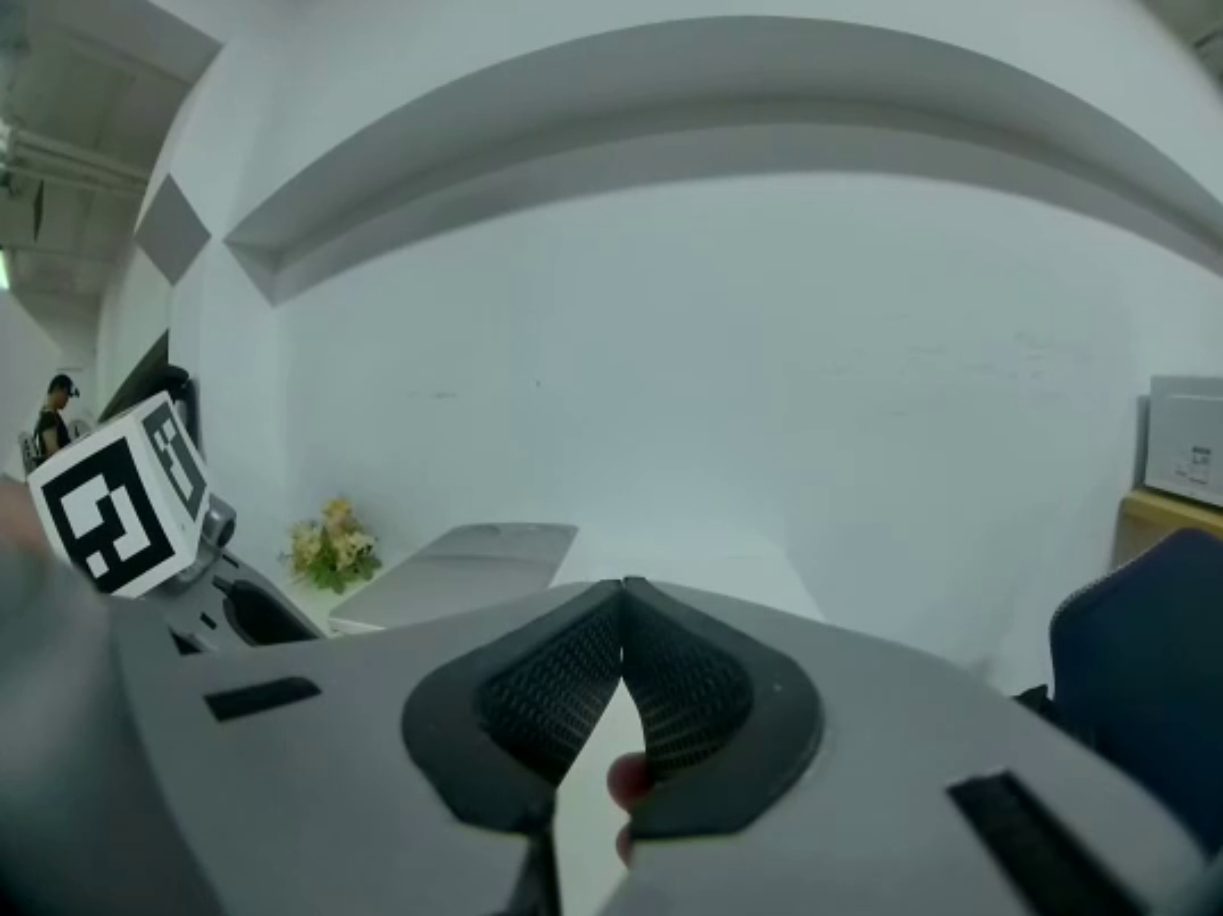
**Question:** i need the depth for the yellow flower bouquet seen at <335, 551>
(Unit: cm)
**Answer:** 44.7 centimetres

